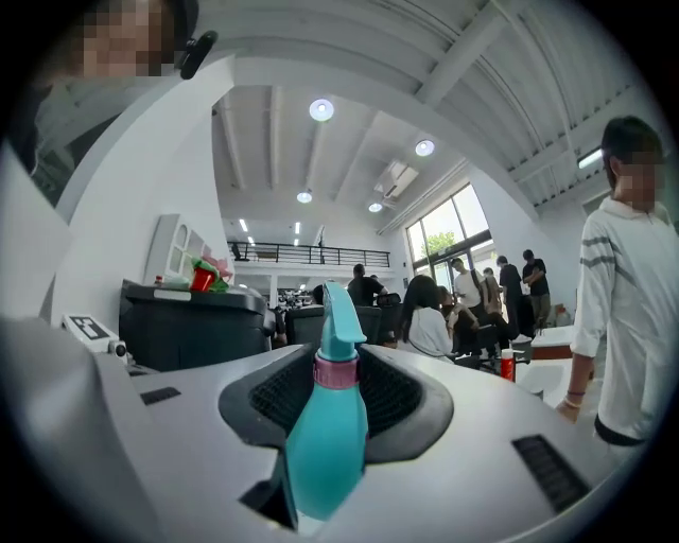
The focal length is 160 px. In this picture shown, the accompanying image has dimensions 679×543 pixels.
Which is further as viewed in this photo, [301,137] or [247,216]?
[247,216]

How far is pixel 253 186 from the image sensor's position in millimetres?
5854

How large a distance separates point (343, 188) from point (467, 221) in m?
4.725

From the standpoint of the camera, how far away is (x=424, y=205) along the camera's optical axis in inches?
211.45

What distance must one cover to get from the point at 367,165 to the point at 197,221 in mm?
5526

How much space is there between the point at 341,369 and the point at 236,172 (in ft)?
23.748

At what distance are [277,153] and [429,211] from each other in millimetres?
5921

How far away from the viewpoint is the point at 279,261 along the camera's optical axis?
609.4 cm

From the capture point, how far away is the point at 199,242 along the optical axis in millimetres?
1737

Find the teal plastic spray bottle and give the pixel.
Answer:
(324, 447)

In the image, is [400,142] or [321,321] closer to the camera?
[321,321]

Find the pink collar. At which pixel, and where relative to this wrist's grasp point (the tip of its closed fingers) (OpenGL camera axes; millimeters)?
[337,372], offset (6, -10, 19)

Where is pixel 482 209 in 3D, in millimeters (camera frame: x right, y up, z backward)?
(3964, 1648, -3440)

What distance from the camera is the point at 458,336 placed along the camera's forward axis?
1531 mm

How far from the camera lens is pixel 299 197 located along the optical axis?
5663 millimetres

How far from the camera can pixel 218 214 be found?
2.530 metres

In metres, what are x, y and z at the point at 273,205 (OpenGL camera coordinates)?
(-2.759, 2.632, -6.119)

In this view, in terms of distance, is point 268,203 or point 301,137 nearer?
point 301,137

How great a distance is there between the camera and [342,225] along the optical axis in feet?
22.631
